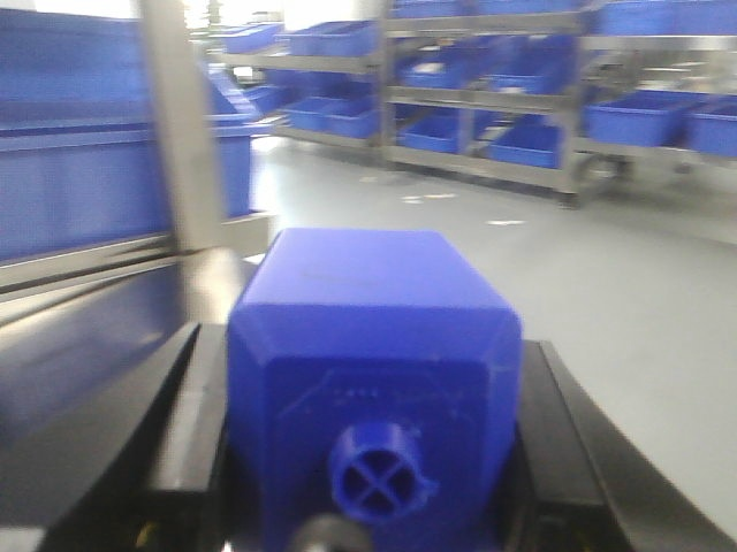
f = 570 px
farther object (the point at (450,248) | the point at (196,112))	point at (196,112)
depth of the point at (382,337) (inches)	3
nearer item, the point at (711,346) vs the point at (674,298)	point at (711,346)
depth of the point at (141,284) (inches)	31
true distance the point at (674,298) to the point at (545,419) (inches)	92
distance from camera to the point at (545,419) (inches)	3
